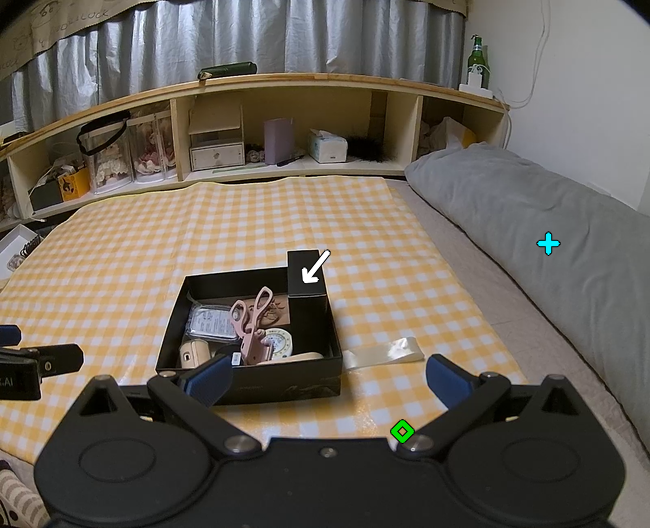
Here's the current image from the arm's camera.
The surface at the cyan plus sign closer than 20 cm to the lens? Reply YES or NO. NO.
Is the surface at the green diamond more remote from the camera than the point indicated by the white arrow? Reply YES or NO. NO.
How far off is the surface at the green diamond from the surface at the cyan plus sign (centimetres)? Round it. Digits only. 43
